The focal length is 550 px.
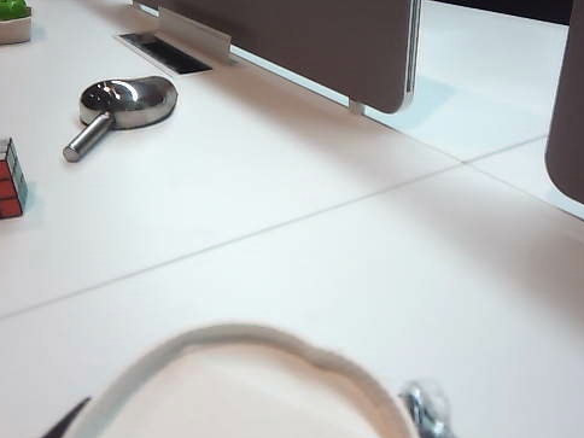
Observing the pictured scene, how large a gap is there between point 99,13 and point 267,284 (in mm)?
1266

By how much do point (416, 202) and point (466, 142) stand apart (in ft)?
0.536

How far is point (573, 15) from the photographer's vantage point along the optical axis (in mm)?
426

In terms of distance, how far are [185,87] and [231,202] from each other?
0.397 m

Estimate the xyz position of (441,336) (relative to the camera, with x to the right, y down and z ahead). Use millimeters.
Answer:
(102, 80, 379)

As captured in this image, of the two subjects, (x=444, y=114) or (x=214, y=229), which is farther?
(x=444, y=114)

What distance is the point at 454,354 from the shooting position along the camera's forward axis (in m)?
0.364

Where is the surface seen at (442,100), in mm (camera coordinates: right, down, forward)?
(218, -172, 784)

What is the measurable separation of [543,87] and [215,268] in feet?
2.069

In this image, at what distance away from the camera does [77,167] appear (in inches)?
24.73

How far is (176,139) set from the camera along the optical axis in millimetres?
691

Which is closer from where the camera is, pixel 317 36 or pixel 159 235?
pixel 159 235

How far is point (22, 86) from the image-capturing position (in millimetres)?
898

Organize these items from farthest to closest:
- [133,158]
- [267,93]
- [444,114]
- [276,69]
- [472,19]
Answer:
[472,19], [276,69], [267,93], [444,114], [133,158]

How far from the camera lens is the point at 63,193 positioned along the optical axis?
574 mm

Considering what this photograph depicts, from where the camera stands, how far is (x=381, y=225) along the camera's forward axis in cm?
50.2

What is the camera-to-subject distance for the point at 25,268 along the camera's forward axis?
0.463 meters

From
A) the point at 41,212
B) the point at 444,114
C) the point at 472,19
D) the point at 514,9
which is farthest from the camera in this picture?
the point at 514,9

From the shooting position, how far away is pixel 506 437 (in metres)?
0.310

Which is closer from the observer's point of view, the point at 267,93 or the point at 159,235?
the point at 159,235

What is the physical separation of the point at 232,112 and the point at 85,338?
1.472ft

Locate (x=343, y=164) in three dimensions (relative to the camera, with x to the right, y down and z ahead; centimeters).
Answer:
(5.8, -6.1, 61.5)

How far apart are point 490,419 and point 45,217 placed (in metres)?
0.425
